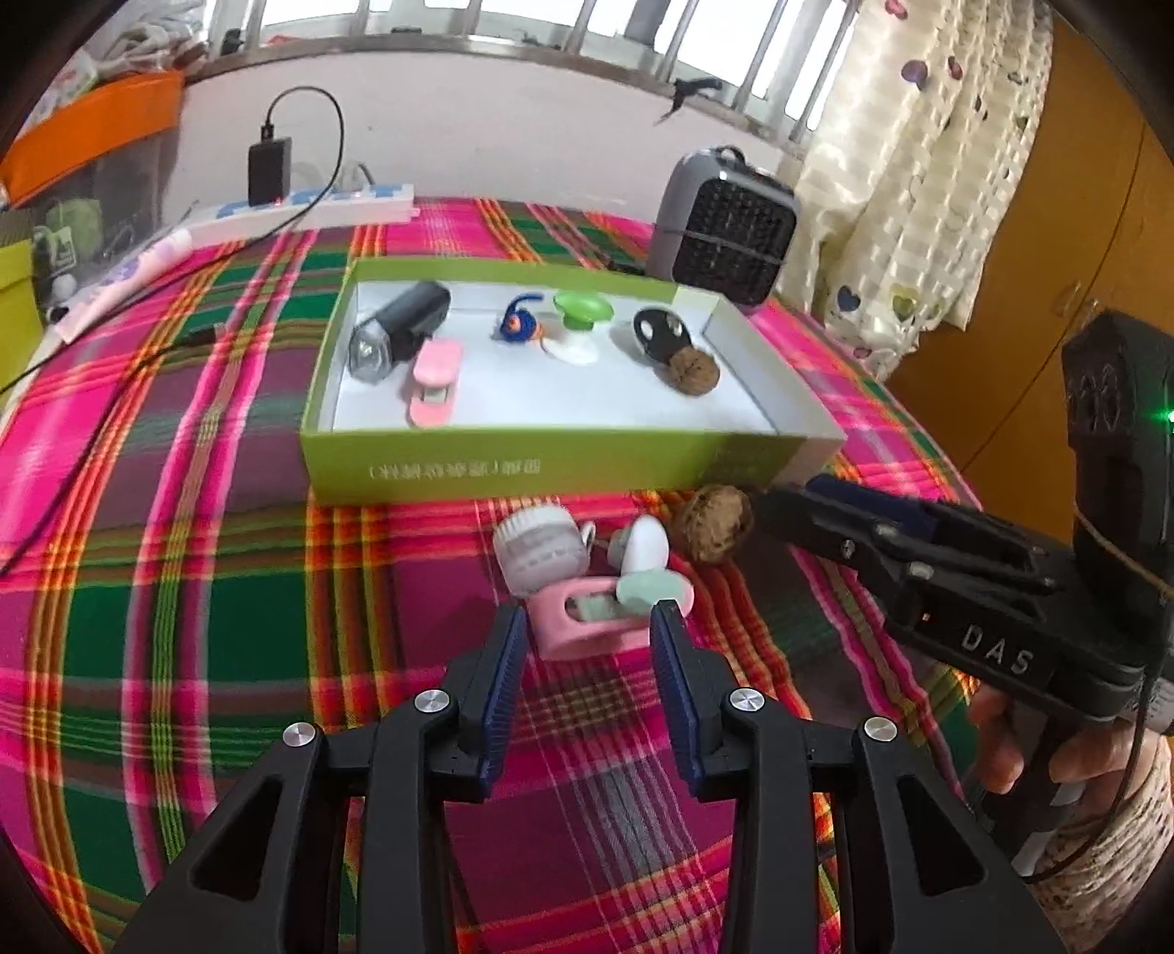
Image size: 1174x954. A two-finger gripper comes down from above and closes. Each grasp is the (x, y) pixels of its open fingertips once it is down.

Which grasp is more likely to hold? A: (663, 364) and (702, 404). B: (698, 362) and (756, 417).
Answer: A

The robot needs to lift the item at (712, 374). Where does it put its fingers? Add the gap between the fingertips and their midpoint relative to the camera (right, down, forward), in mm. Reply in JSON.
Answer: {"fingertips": [[649, 363], [728, 404]], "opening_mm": 50, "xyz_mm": [57, -65, 245]}

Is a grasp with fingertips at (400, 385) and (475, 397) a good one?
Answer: Yes

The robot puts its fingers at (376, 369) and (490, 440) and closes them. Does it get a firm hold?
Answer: No

